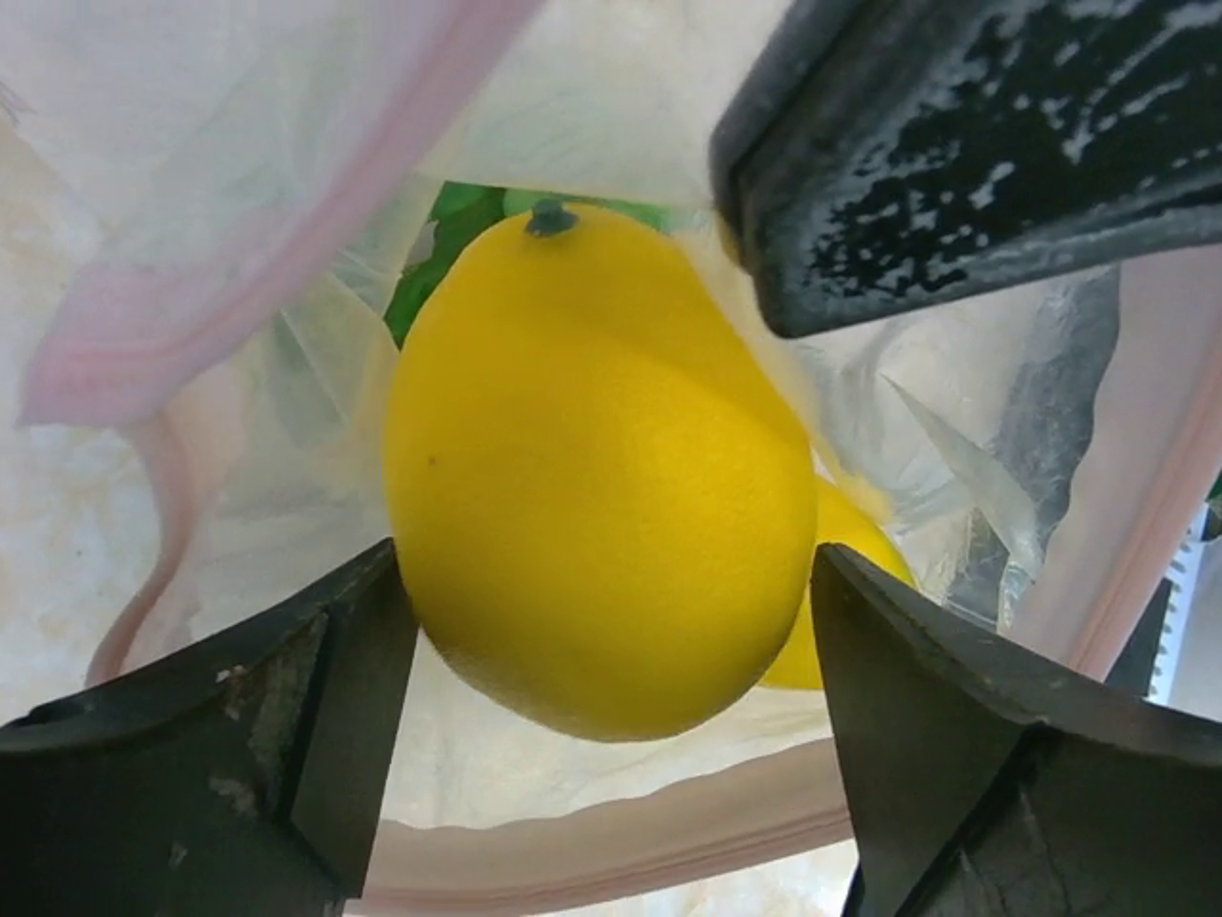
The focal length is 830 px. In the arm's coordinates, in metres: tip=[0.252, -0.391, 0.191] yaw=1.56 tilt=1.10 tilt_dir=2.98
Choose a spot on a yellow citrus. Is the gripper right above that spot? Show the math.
Yellow citrus: pixel (598, 459)
Spot straight below the gripper: (609, 565)
Error right in the image ≈ -0.014 m
Error up in the image ≈ 0.010 m
Image right, in the arm's axes = (cos(yaw), sin(yaw)) = (cos(1.56), sin(1.56)) = (0.011, 1.000)
Image up, in the arm's axes = (-sin(yaw), cos(yaw)) = (-1.000, 0.011)
Move = error right × image right + error up × image up = -0.014 × (0.011, 1.000) + 0.010 × (-1.000, 0.011) = (-0.010, -0.014) m
Goal = tip + move = (0.252, -0.391) + (-0.010, -0.014) = (0.242, -0.405) m
Length of the move = √((-0.010)² + (-0.014)²) = 0.017 m
Lined up (within 0.02 m)? 0.017 < 0.02, so yes
